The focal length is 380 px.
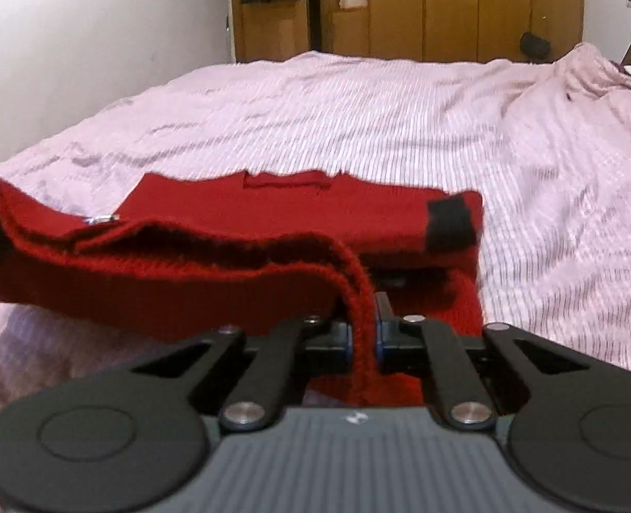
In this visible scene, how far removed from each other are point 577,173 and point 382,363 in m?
0.535

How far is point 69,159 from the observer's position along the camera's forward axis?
27.03 inches

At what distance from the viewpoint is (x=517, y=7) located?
2.034 metres

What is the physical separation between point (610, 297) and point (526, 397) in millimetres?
297

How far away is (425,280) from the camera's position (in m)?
0.311

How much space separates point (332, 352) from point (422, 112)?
27.84 inches

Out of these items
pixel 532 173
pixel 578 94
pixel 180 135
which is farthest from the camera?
pixel 578 94

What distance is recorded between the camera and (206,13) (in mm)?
2881

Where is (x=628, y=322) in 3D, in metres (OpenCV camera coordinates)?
(0.246, 0.063, 0.234)

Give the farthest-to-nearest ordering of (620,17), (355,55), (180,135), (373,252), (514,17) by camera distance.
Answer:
(355,55), (514,17), (620,17), (180,135), (373,252)

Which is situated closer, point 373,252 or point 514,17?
point 373,252

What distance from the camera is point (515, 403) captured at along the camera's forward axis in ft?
0.216

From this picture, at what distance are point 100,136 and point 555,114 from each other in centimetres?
102.2

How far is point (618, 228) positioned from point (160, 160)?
27.39 inches

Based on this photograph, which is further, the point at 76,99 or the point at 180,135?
the point at 76,99

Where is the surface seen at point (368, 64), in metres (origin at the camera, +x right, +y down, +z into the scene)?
(0.191, -0.729, 1.345)

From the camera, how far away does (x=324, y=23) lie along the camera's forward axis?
296.0 cm

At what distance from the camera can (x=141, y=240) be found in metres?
0.159

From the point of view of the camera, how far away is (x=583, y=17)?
6.175 ft

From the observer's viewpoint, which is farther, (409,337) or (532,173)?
(532,173)

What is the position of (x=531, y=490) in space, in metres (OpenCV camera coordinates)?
(0.027, 0.033, 0.039)

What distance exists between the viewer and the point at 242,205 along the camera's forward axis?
46.3 centimetres

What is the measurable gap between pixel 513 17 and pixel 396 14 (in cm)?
85.9
